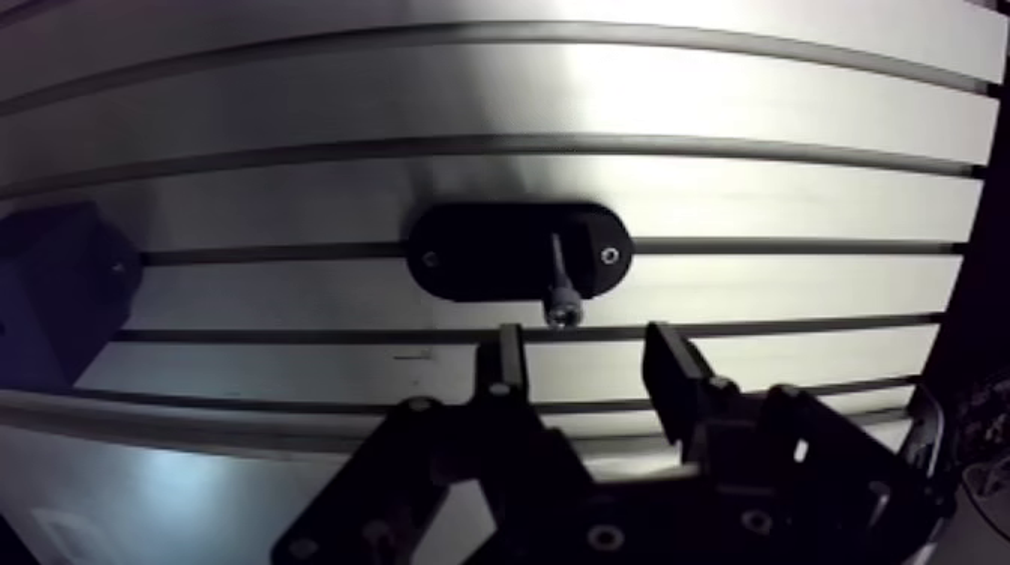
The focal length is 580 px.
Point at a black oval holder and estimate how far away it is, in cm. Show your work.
Position in the image: (519, 251)
Edges: (405, 251), (635, 251)
Size in the image = 635 - 405 = 230 px
Real size ≈ 10.5 cm
Depth = focal length × real size / size in the image = 580 × 10.5 / 230 = 26.5 cm
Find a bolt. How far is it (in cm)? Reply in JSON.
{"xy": [559, 286], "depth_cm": 23.2}
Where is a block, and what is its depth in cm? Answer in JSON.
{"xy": [54, 293], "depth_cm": 22.5}
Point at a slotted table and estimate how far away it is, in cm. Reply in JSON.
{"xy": [750, 181], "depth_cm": 25.1}
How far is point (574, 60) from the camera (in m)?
0.228
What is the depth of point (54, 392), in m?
0.331
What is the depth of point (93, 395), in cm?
33.1
